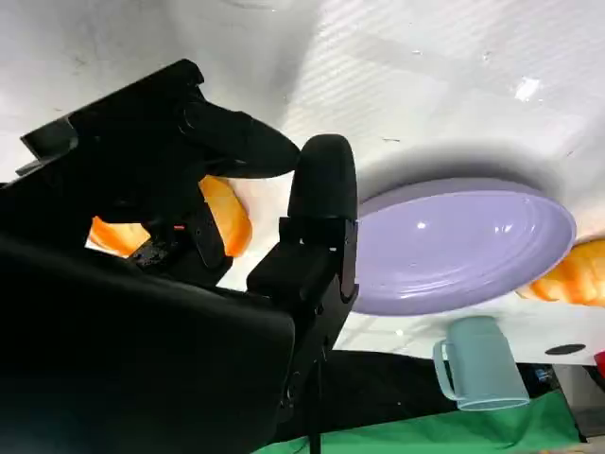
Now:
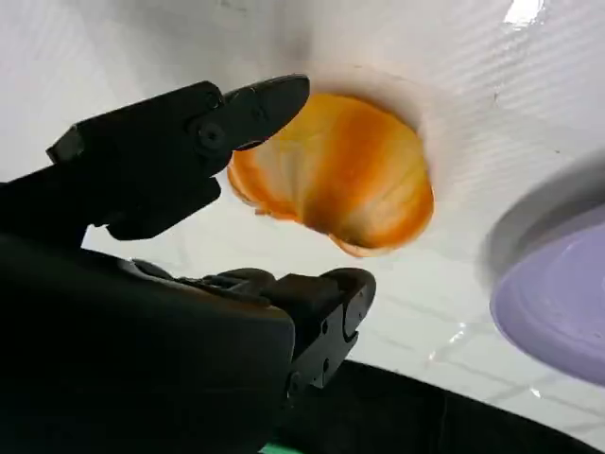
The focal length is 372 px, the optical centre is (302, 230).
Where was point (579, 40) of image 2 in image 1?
[310, 129]
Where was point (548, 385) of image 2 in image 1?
[369, 325]
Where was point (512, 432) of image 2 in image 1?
[372, 366]
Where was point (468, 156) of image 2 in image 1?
[270, 193]
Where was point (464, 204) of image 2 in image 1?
[277, 221]
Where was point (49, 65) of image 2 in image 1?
out of view
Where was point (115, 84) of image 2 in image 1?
out of view
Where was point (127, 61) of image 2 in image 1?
out of view
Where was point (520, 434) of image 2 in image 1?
[378, 366]
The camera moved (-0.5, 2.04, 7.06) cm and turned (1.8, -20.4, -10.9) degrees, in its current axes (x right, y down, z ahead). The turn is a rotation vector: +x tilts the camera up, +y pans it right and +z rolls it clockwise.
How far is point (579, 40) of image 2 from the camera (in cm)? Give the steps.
Match in image 1: (310, 129)
Lens distortion: small
Without the rotation = (310, 129) rotated by (-1.8, 20.4, 10.9) degrees = (468, 150)
Disparity in x = 468 - 579 = -111 px
Pixels from centre = 468 - 302 = 166 px
Depth = (focal length * move right - pixels from centre * move ahead) / disparity = (372 * (-0.5) - 166 * 7.06) / (-111) = (-186 - 1171.96) / (-111) = -1357.96 / (-111) = 12.2 cm
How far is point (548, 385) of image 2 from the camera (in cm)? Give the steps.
Match in image 1: (369, 325)
Lens distortion: small
Without the rotation = (369, 325) rotated by (-1.8, 20.4, 10.9) degrees = (498, 378)
Disparity in x = 498 - 548 = -50 px
Pixels from centre = 498 - 302 = 196 px
Depth = (focal length * move right - pixels from centre * move ahead) / disparity = (372 * (-0.5) - 196 * 7.06) / (-50) = (-186 - 1383.76) / (-50) = -1569.76 / (-50) = 31.4 cm
